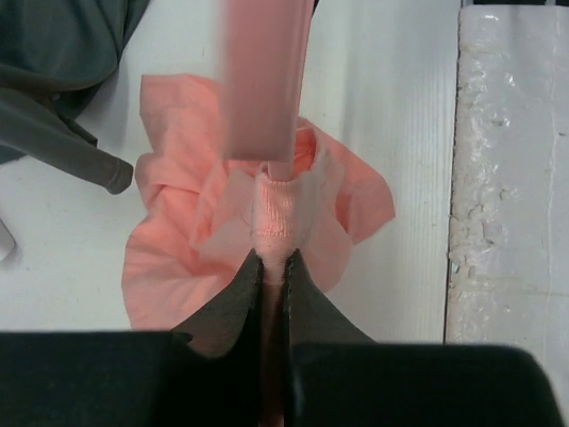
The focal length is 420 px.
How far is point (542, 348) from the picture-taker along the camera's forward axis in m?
0.382

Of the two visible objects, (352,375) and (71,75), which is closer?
(352,375)

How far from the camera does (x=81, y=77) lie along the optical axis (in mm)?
436

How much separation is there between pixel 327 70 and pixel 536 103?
212 mm

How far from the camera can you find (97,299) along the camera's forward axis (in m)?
0.464

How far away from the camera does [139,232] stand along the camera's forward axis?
0.379 meters

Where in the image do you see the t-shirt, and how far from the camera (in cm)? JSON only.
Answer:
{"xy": [162, 257], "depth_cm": 36.5}

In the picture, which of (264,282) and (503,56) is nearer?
(264,282)

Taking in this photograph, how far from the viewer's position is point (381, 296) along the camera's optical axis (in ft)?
1.360

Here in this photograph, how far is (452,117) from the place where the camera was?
0.415m

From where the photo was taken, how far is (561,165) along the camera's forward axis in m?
0.390

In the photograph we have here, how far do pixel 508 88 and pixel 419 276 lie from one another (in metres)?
0.207

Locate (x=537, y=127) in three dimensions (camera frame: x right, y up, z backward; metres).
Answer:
(0.249, 0.085, -0.396)

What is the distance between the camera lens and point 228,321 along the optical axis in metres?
0.085

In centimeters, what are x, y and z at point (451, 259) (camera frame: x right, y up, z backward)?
(16.4, -4.5, -40.3)

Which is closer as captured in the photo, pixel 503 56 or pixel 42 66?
pixel 503 56

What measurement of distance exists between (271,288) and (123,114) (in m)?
0.428

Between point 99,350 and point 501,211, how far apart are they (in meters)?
0.427
